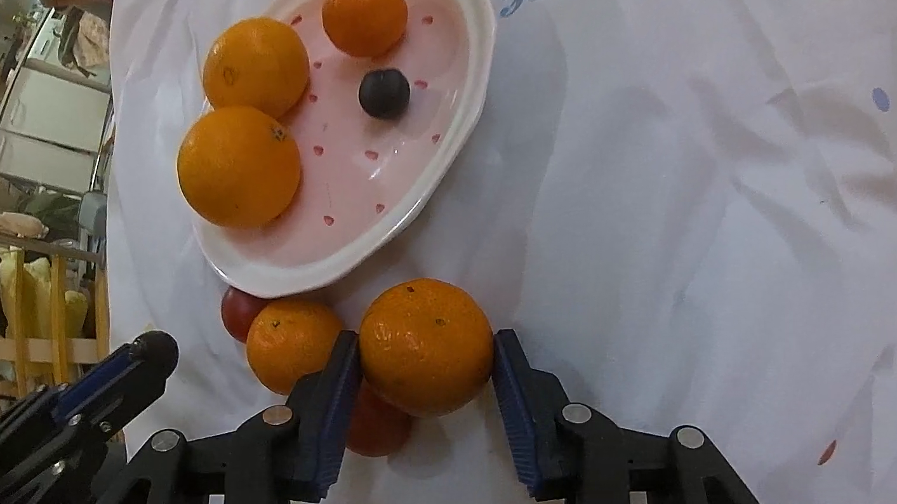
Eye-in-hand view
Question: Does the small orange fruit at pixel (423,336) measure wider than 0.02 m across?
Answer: Yep.

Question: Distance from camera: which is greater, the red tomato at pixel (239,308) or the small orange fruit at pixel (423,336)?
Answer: The red tomato.

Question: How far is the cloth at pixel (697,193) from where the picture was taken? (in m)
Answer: 0.11 m.

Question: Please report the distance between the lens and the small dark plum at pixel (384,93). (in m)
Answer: 0.16 m.

